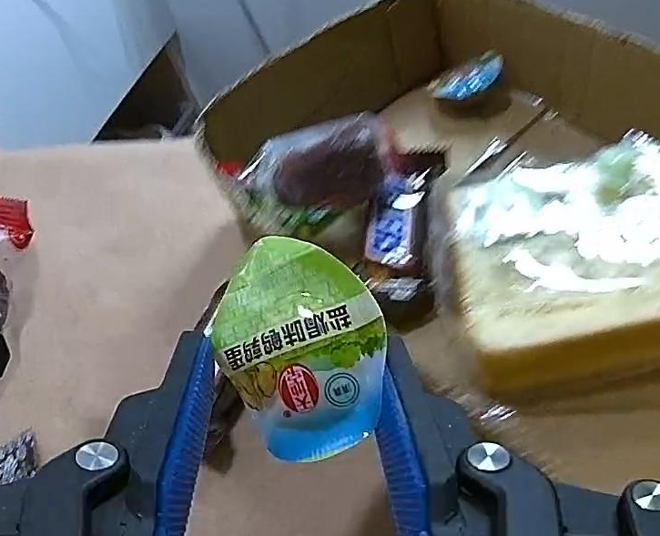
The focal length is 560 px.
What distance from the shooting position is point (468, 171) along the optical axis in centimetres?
26.1

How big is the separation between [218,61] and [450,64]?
0.555 metres

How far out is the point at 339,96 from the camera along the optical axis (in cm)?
29.0

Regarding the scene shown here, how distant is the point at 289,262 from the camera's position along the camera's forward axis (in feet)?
0.404

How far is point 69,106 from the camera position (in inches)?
22.63

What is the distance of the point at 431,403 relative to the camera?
0.101 meters

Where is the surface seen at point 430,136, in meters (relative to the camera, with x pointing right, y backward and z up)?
(0.052, -0.282, 0.067)

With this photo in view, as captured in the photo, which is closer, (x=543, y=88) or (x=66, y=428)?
(x=66, y=428)

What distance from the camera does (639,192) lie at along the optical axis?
188 mm

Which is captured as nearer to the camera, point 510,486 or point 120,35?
point 510,486

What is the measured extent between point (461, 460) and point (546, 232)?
0.429ft

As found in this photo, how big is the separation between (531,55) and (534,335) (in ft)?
0.532

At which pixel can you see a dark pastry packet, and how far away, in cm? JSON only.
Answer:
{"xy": [328, 162], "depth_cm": 22.1}

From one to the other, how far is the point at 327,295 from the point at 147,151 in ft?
0.883

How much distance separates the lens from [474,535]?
0.239 feet

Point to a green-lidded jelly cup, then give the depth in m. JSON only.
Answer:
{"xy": [300, 353], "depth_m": 0.112}

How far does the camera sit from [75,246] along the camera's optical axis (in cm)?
30.8

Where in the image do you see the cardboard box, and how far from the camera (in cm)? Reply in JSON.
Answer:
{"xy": [628, 44], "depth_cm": 21.0}

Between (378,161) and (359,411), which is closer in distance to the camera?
(359,411)

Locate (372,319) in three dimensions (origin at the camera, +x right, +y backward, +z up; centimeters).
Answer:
(0.9, -11.6, -1.1)
